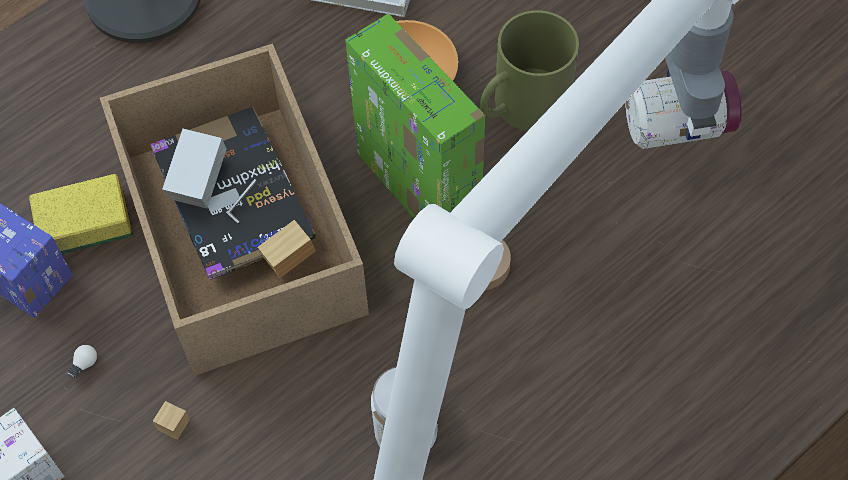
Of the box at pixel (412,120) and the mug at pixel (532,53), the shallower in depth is the box.
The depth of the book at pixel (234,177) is 153 centimetres.
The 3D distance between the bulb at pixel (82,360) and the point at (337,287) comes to 29 centimetres.
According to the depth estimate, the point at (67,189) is 156 centimetres from the camera.
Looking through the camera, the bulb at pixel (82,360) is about 147 centimetres away.
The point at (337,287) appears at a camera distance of 143 centimetres.
